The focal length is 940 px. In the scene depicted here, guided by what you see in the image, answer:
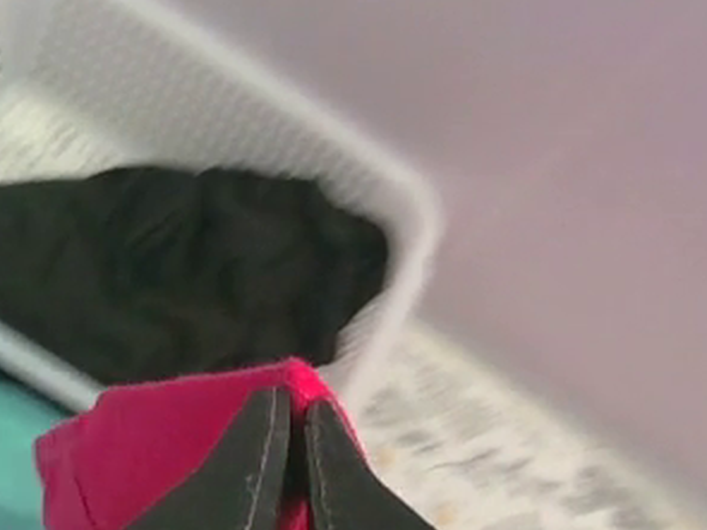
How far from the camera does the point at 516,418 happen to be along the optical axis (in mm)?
710

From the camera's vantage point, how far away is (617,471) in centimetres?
72.3

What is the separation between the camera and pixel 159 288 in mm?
603

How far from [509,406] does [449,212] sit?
6.44 inches

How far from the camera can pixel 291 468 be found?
4.55 inches

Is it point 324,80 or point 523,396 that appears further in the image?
point 523,396

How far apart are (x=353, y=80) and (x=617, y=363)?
0.911 feet

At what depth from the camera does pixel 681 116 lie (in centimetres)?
53.6

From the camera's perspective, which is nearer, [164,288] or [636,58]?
[636,58]

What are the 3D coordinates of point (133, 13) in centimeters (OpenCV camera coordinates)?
(-14.6, -16.6, 62.0)

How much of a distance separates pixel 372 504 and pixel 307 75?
1.790 ft

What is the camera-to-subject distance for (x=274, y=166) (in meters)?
0.653

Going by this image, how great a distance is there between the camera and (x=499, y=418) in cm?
70.3

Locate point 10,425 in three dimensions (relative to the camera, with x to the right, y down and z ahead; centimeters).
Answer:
(-18.7, 8.8, 50.1)

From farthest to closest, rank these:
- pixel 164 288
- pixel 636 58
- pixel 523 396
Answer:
1. pixel 523 396
2. pixel 164 288
3. pixel 636 58

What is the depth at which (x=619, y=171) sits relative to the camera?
0.576m

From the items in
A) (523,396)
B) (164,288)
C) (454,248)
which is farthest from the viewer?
(523,396)

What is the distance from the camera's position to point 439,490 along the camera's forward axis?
0.651 m

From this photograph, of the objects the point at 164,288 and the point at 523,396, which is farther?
the point at 523,396

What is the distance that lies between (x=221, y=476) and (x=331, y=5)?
0.507 meters

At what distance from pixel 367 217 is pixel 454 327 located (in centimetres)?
12.8

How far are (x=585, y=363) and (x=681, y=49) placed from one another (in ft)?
0.865

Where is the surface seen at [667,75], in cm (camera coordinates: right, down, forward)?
(17.0, -10.2, 52.3)
